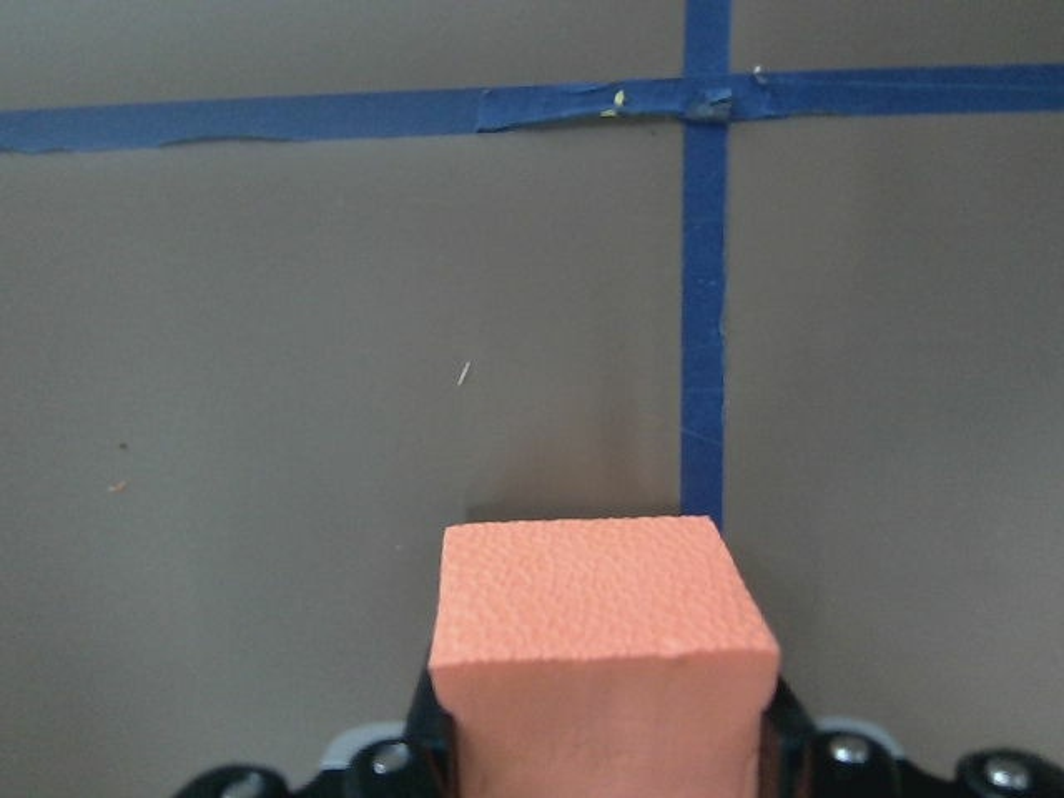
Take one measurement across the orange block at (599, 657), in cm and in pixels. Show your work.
Physical size ≈ 5.5 cm
Endpoints: (431, 657), (778, 657)
Size in pixels = 778 - 431 = 347 px
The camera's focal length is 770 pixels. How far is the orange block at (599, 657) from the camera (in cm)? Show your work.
Depth = focal length × physical size / size in pixels = 770 × 5.5 / 347 = 12.2 cm
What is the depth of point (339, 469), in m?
0.182
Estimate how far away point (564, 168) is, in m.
0.171
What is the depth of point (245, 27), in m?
0.169
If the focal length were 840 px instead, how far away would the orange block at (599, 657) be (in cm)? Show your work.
Depth = focal length × physical size / size in pixels = 840 × 5.5 / 347 = 13.3 cm
